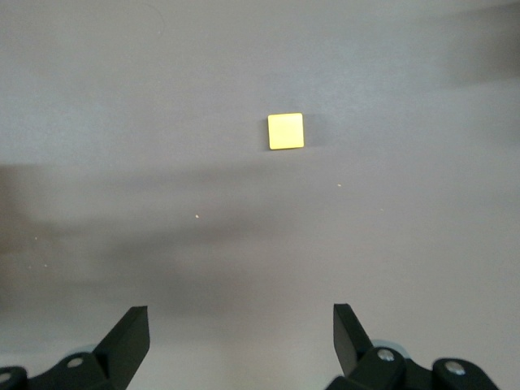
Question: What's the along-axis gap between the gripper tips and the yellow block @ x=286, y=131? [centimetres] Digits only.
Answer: 31.2

